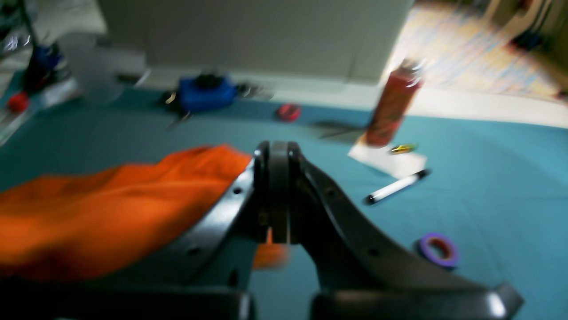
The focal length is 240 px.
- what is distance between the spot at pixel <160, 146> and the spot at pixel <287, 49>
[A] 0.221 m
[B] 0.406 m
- B
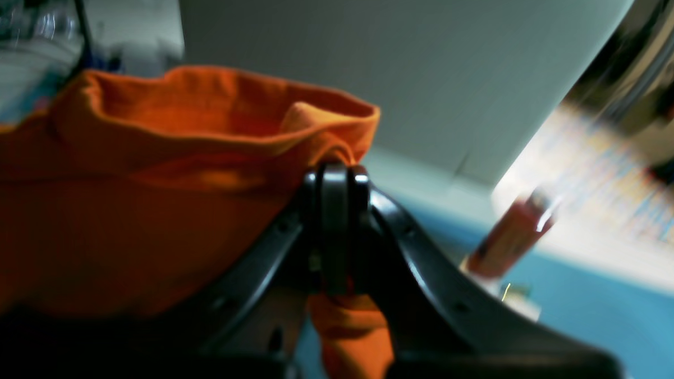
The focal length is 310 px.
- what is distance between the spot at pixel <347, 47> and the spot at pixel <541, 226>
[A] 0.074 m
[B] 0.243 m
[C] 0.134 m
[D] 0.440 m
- D
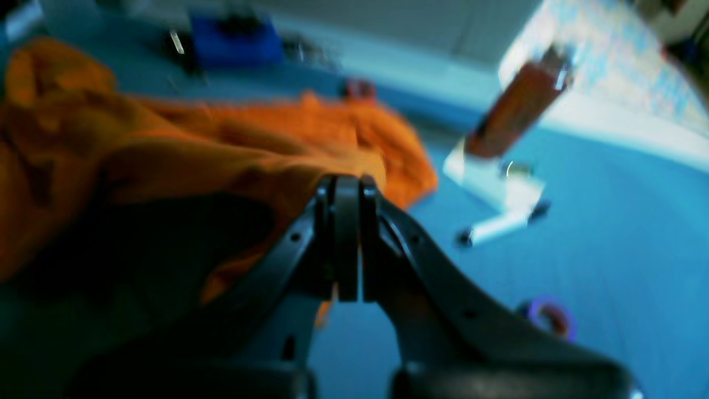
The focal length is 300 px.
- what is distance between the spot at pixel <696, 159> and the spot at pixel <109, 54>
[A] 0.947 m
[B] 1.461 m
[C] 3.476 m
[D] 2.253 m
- A
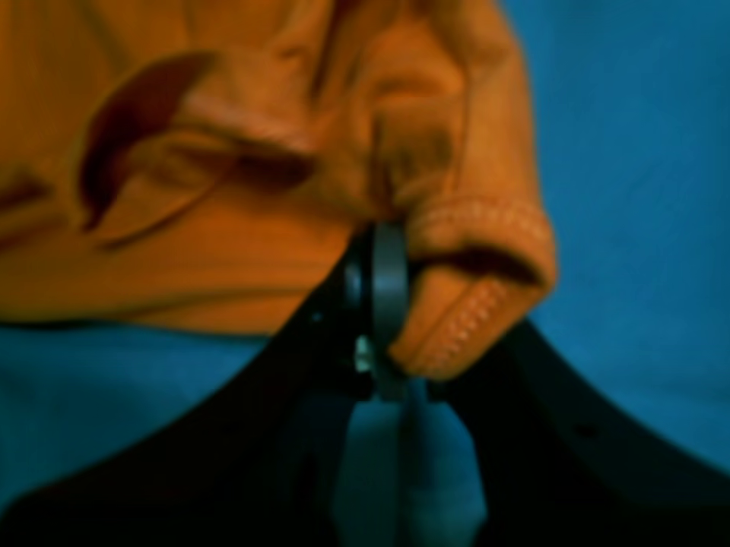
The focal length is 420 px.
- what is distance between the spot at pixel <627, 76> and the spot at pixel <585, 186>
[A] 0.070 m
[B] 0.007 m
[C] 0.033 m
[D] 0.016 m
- C
